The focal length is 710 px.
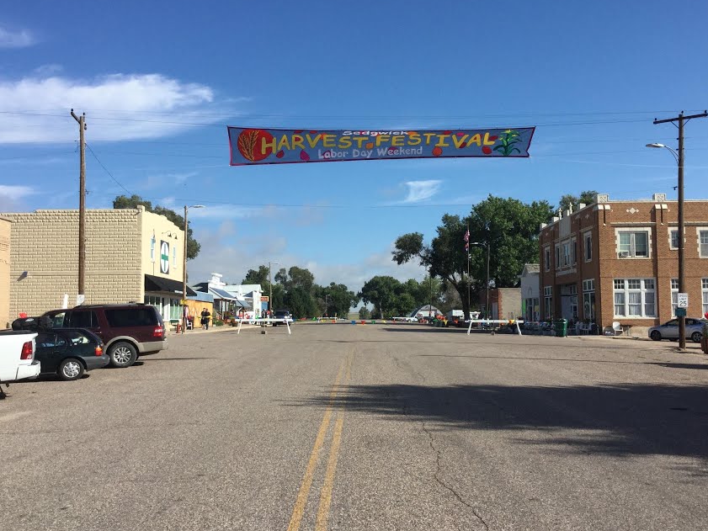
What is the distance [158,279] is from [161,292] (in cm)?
157

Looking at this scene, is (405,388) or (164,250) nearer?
(405,388)

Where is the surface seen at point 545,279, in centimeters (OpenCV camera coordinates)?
(1843, 138, 6786)

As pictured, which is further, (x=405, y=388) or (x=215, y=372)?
(x=215, y=372)

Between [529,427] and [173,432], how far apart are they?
204 inches

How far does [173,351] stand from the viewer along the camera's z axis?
29956mm

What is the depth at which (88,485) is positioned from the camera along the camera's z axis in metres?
7.08

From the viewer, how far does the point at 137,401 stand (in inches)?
540

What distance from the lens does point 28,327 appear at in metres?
21.7

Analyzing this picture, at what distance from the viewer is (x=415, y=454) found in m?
8.41

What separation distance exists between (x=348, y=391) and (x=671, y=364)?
46.9 ft

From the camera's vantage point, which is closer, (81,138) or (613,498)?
(613,498)

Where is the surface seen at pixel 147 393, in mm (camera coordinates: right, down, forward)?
(-4404, 2734, 15103)

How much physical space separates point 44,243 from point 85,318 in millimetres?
31301

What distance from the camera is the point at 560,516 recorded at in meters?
5.86

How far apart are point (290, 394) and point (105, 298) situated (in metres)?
39.9

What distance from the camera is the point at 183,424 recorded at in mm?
10770

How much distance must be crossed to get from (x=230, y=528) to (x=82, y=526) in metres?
1.23

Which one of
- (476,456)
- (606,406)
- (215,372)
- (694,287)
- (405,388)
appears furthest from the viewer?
(694,287)

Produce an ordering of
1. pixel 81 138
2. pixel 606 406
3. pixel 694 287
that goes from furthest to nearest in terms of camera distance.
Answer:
pixel 694 287 → pixel 81 138 → pixel 606 406

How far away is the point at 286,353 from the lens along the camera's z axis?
1087 inches

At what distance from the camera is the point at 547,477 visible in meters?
7.24

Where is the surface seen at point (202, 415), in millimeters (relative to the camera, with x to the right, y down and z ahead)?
(-2508, 2482, 11690)
